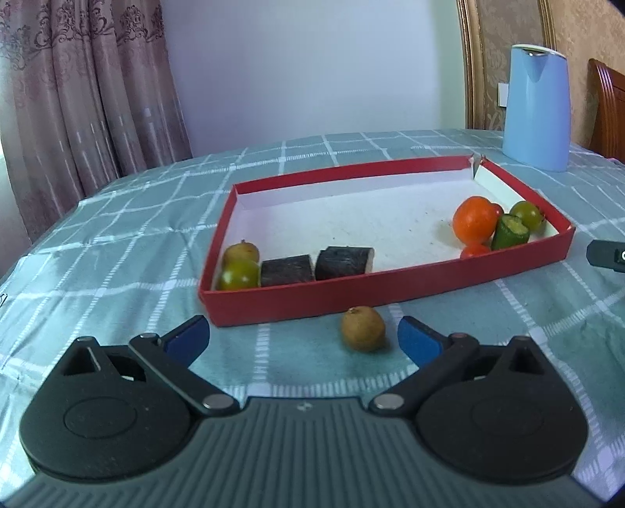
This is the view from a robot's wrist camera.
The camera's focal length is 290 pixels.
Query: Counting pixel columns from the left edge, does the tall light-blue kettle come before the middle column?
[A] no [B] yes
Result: [A] no
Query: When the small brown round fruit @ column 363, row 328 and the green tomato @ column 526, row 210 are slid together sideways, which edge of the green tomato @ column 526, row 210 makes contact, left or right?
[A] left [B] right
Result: [A] left
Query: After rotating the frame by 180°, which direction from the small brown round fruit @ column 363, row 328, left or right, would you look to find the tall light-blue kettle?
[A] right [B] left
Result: [B] left
